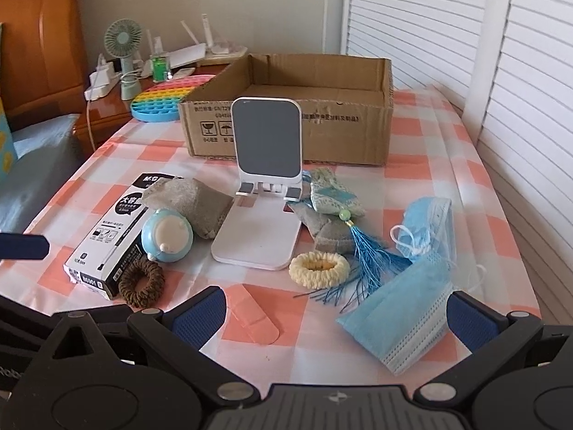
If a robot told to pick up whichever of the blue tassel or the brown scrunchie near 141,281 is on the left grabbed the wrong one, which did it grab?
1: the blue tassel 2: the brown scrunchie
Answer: 1
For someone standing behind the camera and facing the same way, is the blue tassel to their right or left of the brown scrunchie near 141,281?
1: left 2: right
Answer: 2
